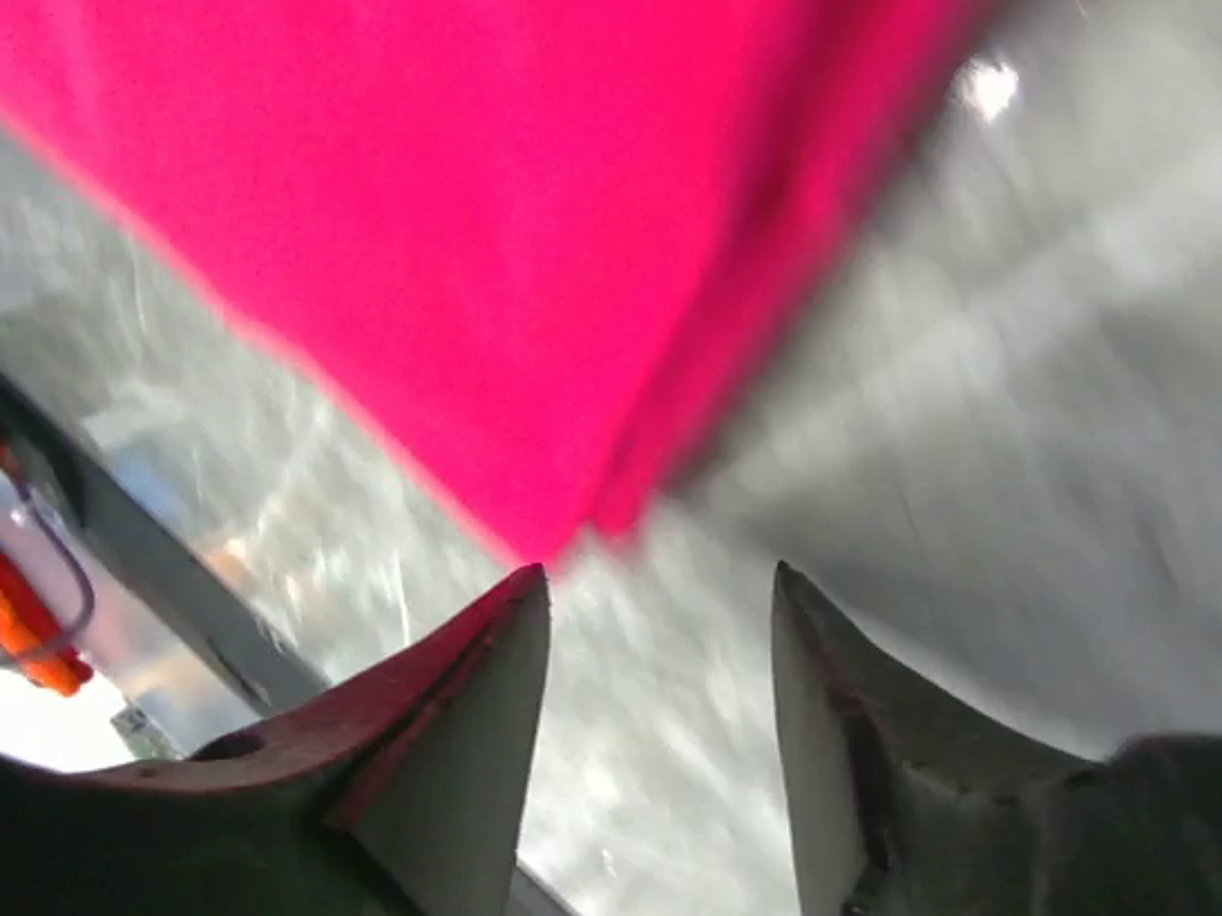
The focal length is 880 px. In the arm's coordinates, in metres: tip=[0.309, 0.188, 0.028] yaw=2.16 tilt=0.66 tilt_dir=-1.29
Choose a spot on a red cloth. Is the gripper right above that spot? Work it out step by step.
Red cloth: pixel (523, 191)
Going straight down, the gripper lands at: (717, 529)
Gap right in the image ≈ -0.028 m
Gap up in the image ≈ 0.060 m
Image right, in the arm's axes = (cos(yaw), sin(yaw)) = (cos(2.16), sin(2.16)) = (-0.556, 0.831)
Image up, in the arm's axes = (-sin(yaw), cos(yaw)) = (-0.831, -0.556)
Move = gap right * image right + gap up * image up = -0.028 * (-0.556, 0.831) + 0.060 * (-0.831, -0.556) = (-0.034, -0.057) m
Goal = tip + move = (0.309, 0.188) + (-0.034, -0.057) = (0.275, 0.131) m
Length of the move = sqrt((-0.034)^2 + (-0.057)^2) = 0.066 m
Lined up (within 0.02 m)? 0.066 >= 0.02, so no
